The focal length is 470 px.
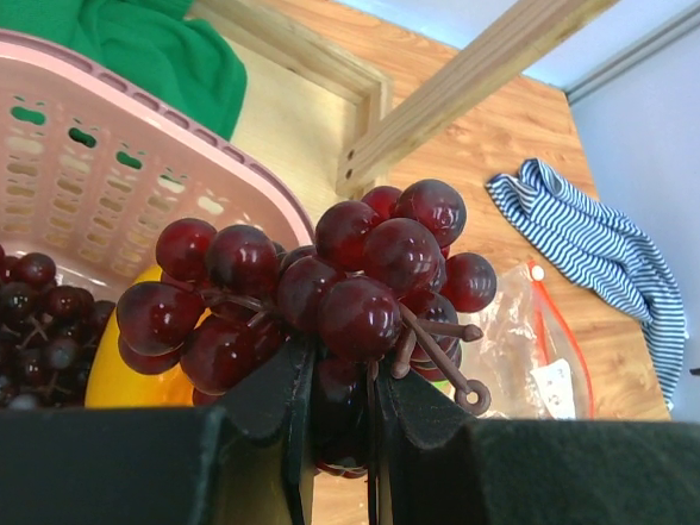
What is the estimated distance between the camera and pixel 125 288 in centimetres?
33.6

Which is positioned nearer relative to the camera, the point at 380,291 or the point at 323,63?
the point at 380,291

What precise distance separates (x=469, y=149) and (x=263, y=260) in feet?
1.94

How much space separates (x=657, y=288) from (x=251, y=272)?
843mm

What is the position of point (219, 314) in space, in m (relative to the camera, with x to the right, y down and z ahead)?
(-0.033, 0.013, 0.119)

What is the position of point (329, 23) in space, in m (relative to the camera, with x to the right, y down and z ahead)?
(-0.025, -0.291, 0.568)

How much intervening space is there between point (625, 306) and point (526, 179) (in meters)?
0.27

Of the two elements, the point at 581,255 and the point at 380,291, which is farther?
the point at 581,255

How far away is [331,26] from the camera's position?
569 mm

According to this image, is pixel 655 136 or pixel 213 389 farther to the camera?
pixel 655 136

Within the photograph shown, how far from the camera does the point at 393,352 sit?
9.8 cm

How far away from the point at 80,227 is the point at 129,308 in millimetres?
213

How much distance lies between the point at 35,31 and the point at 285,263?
0.29 m

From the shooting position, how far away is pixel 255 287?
117mm

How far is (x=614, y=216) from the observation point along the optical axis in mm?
752

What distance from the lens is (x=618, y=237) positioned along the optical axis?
745mm

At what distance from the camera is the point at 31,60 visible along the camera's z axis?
0.18 meters

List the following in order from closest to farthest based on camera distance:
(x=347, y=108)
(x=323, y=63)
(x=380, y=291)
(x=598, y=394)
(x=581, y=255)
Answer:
1. (x=380, y=291)
2. (x=323, y=63)
3. (x=347, y=108)
4. (x=598, y=394)
5. (x=581, y=255)

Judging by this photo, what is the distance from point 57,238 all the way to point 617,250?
759mm

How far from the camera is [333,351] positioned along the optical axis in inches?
3.94

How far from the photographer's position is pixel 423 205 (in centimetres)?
11.4

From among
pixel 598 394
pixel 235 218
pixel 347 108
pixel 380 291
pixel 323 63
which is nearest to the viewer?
pixel 380 291

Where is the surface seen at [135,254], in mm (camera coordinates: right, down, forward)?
(-140, -5, 300)
